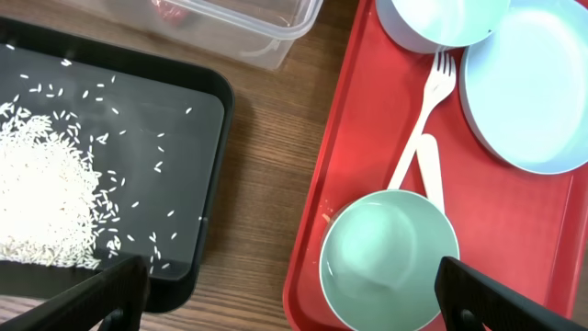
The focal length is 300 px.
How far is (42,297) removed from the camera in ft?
0.69

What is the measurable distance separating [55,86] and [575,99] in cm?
51.0

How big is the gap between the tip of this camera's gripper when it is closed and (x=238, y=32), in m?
0.18

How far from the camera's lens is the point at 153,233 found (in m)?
0.25

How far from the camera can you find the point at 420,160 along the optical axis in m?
0.29

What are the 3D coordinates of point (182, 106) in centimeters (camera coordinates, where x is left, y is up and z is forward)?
(9.7, 5.2, 25.8)

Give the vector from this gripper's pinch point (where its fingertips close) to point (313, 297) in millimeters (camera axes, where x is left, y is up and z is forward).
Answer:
(-19, -87, 180)

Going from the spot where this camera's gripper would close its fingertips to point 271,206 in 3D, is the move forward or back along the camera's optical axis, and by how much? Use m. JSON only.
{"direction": "forward", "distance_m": 0.178}

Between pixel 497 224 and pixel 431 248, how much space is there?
3.62 inches

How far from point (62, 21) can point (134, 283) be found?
0.27 metres

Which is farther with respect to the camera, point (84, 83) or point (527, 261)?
point (527, 261)

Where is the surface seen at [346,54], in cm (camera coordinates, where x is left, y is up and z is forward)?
(-5.0, 10.6, 28.2)

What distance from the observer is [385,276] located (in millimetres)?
283

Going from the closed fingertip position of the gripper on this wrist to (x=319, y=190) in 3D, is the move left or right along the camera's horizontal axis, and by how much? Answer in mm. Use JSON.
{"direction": "right", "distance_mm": 24}

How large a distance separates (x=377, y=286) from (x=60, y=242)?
27.6cm

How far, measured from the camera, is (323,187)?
0.913ft

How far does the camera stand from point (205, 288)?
0.26 m

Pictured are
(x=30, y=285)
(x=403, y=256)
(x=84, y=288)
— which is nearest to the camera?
(x=84, y=288)

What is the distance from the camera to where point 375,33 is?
29.0 centimetres

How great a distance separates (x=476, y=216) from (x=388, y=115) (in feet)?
0.46

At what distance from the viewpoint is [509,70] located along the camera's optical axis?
0.31 meters

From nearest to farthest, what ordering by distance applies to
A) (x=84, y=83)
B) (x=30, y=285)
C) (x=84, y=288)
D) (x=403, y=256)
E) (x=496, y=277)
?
(x=84, y=288) → (x=30, y=285) → (x=84, y=83) → (x=403, y=256) → (x=496, y=277)

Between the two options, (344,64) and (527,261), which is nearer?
(344,64)

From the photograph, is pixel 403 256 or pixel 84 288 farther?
pixel 403 256

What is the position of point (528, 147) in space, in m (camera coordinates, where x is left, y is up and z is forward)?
(-0.248, 0.020, 0.312)

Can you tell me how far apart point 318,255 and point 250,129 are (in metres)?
0.13

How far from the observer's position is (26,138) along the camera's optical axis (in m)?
0.24
